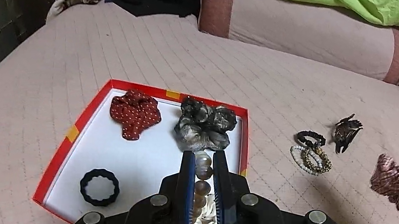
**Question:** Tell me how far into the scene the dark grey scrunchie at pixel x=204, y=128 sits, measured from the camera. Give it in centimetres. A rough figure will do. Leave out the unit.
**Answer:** 32

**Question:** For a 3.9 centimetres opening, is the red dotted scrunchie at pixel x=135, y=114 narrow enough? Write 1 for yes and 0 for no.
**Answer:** 0

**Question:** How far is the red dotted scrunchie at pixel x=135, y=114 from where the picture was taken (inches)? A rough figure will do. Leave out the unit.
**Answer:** 13

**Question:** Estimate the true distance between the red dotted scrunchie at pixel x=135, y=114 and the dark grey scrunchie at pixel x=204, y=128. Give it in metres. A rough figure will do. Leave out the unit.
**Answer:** 0.11

